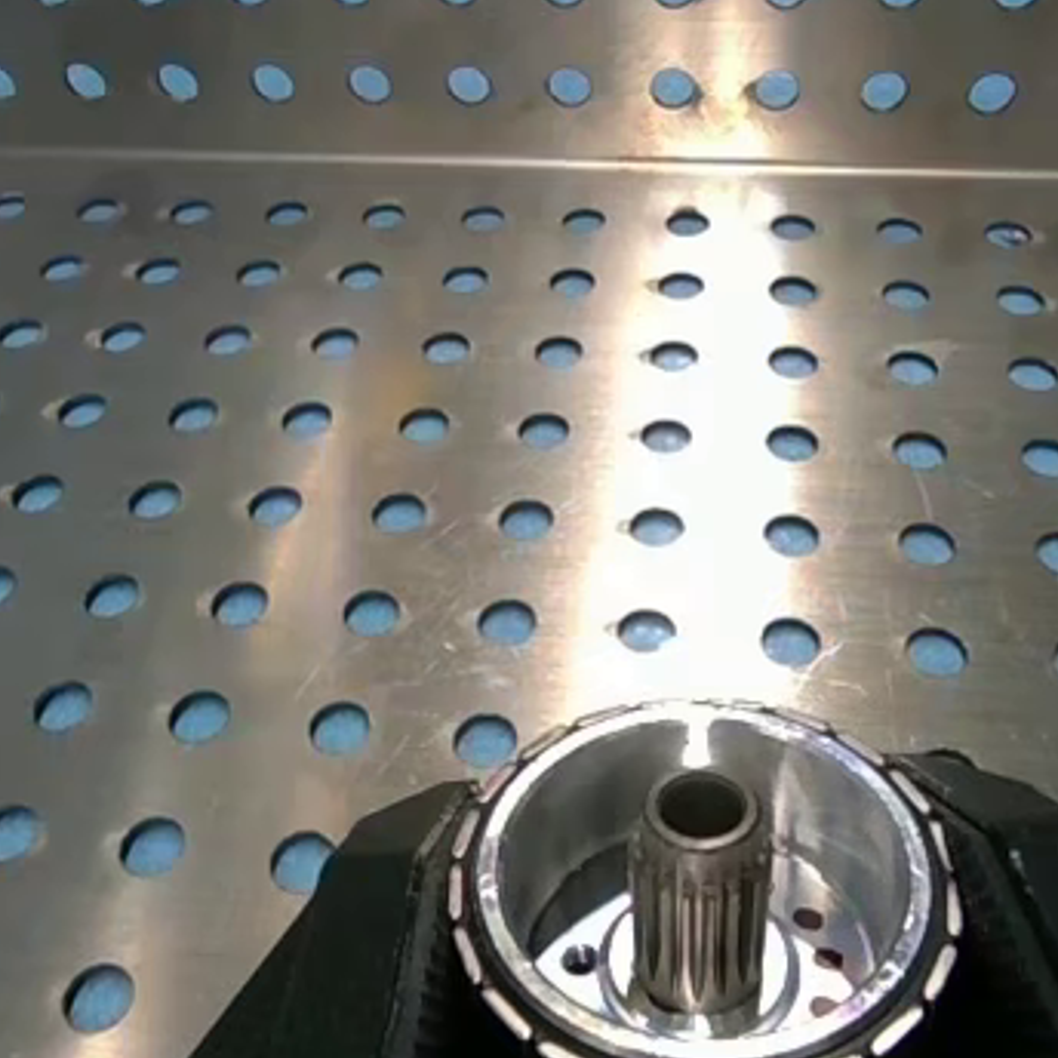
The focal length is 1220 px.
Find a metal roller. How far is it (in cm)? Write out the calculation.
Location: (702, 945)
Edge pixels: (491, 1024), (954, 924)
Size in the image = sqrt((954 - 491)^2 + (1024 - 924)^2) = 474 px
Real size ≈ 3.4 cm
Distance from the camera = focal length * real size / size in the image = 1220 * 3.4 / 474 = 8.8 cm
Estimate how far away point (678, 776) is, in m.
0.089
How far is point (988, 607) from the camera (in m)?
0.141
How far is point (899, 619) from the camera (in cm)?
14.0
